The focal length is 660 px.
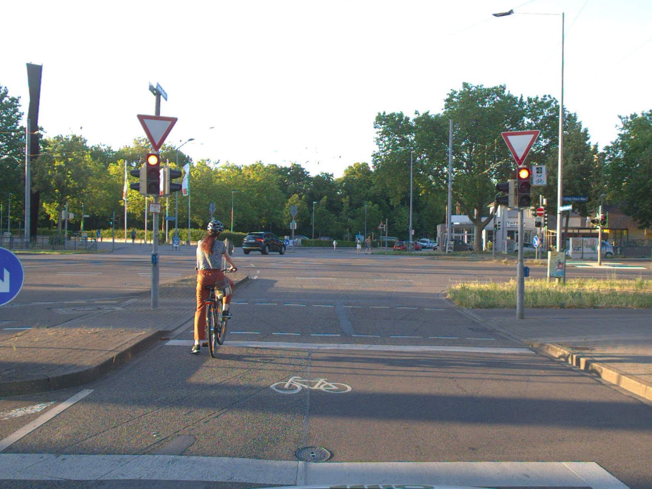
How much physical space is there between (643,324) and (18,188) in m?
69.3

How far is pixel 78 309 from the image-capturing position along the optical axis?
14.2m

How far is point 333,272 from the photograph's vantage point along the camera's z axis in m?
28.4

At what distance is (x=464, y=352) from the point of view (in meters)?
9.61

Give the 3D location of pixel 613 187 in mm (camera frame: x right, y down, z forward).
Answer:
(30984, -5832, 70027)

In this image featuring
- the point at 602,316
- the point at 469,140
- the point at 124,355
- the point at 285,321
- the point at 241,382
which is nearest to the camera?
the point at 241,382

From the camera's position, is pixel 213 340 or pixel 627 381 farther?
pixel 213 340

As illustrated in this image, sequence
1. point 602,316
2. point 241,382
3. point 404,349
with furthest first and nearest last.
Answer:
point 602,316 → point 404,349 → point 241,382

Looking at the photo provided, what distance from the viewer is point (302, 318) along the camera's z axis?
524 inches

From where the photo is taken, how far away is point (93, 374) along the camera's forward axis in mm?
7275

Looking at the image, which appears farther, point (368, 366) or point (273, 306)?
point (273, 306)

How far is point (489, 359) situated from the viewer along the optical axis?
29.8ft

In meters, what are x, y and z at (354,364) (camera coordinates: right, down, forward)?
(0.37, 1.48, 8.51)

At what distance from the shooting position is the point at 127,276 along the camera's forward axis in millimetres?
24234

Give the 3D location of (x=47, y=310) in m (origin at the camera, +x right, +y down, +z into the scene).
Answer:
(-5.97, 1.35, 14.35)

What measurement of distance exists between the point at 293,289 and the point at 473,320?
722 centimetres

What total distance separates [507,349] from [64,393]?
6.39 meters

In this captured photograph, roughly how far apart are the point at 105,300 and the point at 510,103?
192ft

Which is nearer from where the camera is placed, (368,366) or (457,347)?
(368,366)

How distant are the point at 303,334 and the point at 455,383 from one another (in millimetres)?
4256

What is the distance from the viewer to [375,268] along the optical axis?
1225 inches

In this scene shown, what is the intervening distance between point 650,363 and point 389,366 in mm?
3250

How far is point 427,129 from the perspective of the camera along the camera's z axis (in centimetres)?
6609
